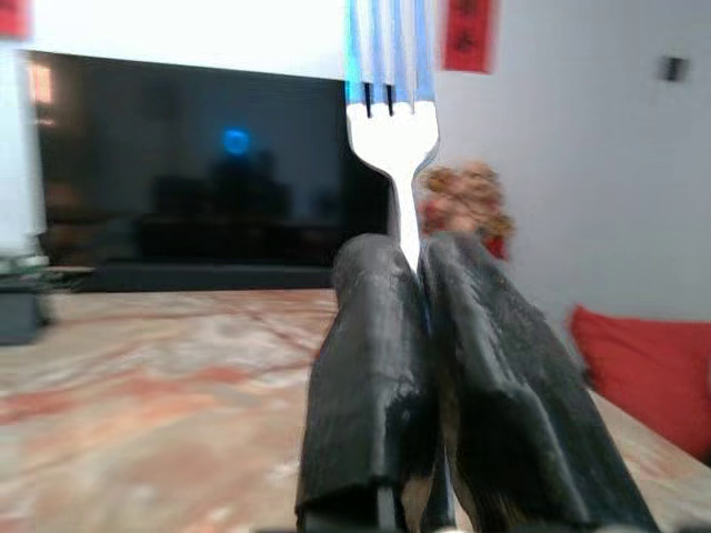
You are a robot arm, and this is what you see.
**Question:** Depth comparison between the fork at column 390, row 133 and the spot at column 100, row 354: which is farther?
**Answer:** The spot at column 100, row 354.

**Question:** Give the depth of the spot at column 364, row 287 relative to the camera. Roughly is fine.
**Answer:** Approx. 0.07 m.

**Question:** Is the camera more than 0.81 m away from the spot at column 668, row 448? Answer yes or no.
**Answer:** No.

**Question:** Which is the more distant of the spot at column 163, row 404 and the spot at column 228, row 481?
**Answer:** The spot at column 163, row 404.

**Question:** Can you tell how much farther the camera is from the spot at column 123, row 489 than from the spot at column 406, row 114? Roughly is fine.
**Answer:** Approx. 0.20 m.

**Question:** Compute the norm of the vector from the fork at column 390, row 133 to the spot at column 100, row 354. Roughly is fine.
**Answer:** Approx. 0.56 m.

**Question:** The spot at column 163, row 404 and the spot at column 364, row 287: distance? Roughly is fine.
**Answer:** Approx. 0.44 m.

